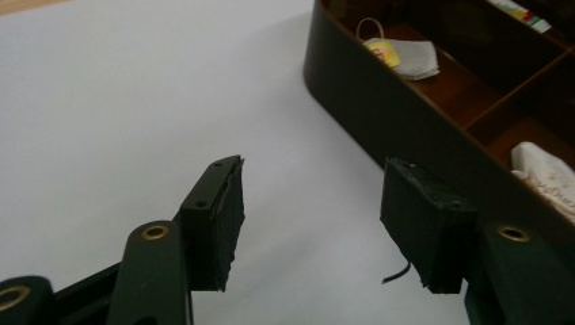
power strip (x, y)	Not visible.
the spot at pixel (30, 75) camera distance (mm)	200
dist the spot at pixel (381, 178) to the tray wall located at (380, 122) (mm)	37
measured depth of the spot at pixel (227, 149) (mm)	185
